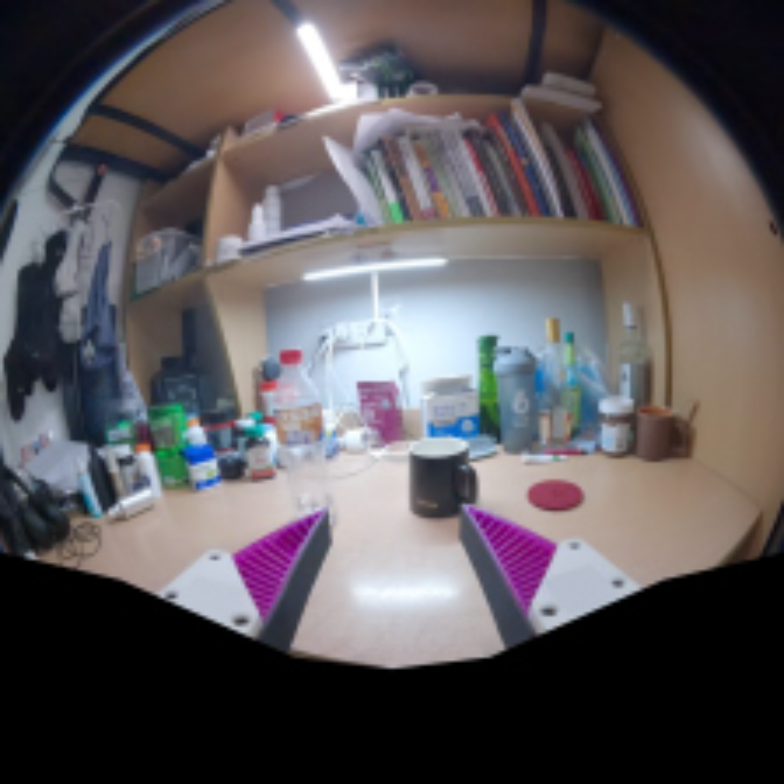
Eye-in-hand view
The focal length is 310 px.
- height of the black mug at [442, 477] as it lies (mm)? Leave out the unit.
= 95
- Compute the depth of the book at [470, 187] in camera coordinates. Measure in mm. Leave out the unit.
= 512
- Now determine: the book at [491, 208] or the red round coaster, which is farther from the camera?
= book
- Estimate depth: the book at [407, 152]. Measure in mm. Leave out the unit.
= 493
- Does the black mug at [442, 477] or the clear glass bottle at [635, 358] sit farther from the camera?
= clear glass bottle
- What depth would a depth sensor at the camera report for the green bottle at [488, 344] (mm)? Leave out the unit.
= 689
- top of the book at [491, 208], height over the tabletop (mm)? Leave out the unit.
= 709
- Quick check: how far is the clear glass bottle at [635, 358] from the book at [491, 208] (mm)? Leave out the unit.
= 457
